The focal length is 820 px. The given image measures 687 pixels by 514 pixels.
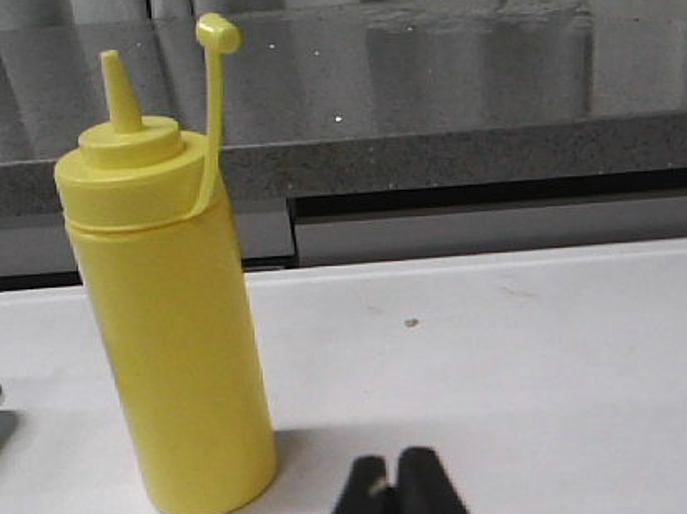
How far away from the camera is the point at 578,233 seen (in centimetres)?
58.7

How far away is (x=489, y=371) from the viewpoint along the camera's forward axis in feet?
1.493

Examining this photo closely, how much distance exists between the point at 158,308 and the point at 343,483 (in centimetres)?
12.9

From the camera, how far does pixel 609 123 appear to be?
538 millimetres

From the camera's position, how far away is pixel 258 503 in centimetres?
38.1

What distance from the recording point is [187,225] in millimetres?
316

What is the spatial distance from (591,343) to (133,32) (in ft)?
2.442

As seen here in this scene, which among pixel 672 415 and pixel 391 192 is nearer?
pixel 672 415

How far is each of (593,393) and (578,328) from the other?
0.066m

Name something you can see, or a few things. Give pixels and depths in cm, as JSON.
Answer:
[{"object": "bottle", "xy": [172, 333], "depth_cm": 32.9}]

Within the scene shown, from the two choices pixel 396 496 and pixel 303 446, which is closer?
pixel 396 496

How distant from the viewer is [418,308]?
52.8 centimetres

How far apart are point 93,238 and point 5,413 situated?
0.685 ft

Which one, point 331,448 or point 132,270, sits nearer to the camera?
point 132,270

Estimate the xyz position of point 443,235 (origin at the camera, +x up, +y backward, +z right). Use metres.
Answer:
(0.016, -0.595, 0.073)

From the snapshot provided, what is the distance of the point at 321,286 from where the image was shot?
1.868 feet

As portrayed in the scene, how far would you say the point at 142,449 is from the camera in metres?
0.365

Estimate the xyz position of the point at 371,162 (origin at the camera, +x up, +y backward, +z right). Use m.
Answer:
(0.064, -0.556, 0.019)
